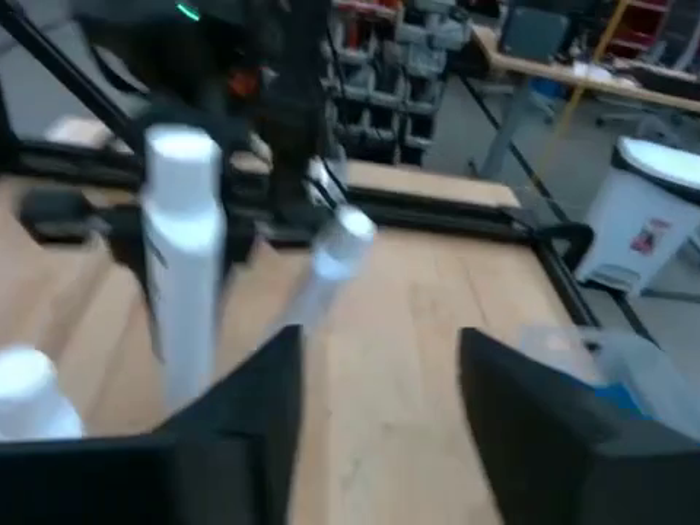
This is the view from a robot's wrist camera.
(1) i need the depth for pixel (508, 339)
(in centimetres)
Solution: Roughly 53.4 centimetres.
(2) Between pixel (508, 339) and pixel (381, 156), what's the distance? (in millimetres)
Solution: Roughly 2002 millimetres.
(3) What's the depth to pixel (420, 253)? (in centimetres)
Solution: Roughly 63.7 centimetres.
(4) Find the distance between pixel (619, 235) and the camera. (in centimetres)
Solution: Roughly 203.1 centimetres.
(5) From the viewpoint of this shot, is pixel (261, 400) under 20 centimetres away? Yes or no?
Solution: Yes.
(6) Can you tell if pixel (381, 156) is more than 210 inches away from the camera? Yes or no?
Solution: No.
